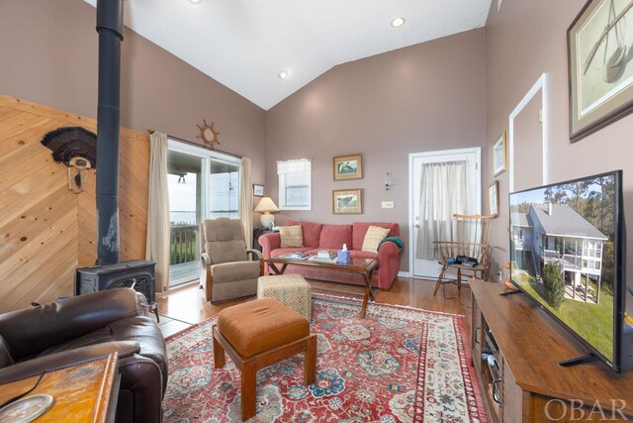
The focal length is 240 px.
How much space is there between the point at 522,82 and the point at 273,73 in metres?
3.64

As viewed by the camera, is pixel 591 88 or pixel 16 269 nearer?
pixel 591 88

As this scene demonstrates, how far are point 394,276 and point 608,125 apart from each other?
9.07 feet

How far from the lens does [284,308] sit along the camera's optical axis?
1673 mm

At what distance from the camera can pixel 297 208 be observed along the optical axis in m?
4.97

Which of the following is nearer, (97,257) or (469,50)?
(97,257)

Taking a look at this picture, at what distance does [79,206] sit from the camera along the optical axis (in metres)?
2.54

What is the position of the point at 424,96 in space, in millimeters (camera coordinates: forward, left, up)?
(3967, -1783, 1889)

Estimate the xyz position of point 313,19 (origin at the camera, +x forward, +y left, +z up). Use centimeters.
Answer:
(343, 5, 273)

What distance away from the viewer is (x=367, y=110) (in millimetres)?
4367

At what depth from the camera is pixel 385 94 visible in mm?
4230

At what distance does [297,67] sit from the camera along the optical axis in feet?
14.2

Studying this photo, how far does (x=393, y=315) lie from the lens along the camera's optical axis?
8.22 ft

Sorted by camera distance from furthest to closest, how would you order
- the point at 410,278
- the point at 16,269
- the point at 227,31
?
1. the point at 410,278
2. the point at 227,31
3. the point at 16,269

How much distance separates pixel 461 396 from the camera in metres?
1.43

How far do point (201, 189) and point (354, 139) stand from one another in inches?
112

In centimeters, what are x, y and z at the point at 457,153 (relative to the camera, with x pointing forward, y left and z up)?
(377, -220, 91)

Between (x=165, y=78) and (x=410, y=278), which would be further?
(x=410, y=278)

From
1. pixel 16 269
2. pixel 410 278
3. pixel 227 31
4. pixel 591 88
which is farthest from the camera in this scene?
pixel 410 278

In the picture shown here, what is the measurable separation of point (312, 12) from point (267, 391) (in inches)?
167

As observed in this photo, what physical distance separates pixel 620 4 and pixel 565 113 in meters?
0.58

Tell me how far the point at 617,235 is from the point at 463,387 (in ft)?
4.16

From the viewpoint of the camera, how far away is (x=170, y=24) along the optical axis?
3041mm
